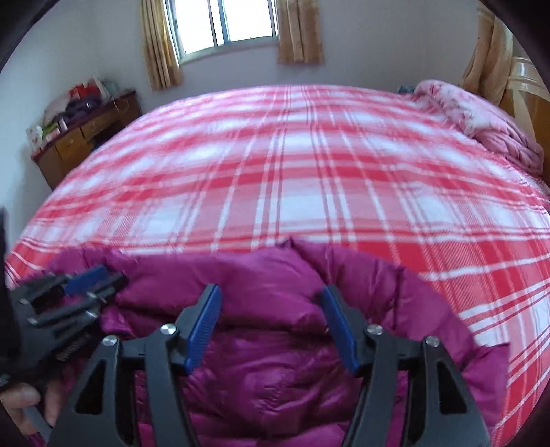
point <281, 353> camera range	4.3 in
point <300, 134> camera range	13.4 in
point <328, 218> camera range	7.6 in
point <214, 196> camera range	9.3 in
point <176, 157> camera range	13.3 in
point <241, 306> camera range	4.9 in
